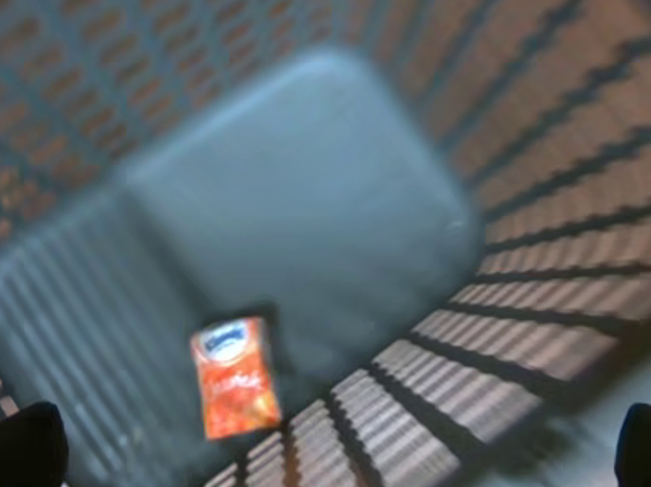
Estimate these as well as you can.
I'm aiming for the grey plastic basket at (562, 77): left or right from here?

Right for the grey plastic basket at (562, 77).

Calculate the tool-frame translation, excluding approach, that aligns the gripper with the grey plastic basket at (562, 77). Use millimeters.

Shift 118 millimeters right and 35 millimeters up.

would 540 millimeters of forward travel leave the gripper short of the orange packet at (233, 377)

No.

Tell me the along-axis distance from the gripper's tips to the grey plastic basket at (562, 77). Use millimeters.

Around 209 millimeters forward.

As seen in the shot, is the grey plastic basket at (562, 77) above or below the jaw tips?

In the shot, the grey plastic basket at (562, 77) is above the jaw tips.

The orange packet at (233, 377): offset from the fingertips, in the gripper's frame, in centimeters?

The gripper should go 7.0 centimeters left, 16.8 centimeters down and 21.9 centimeters forward.

